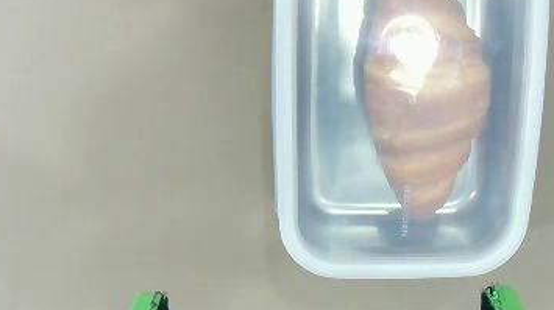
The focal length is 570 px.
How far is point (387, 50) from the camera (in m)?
0.283
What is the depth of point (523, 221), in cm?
30.0
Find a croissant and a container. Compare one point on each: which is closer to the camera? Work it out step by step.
Croissant: pixel (423, 78), depth ≈ 28.1 cm
Container: pixel (347, 226), depth ≈ 35.1 cm
Depths: 28.1 < 35.1
Closer to the camera: croissant
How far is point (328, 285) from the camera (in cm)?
36.4
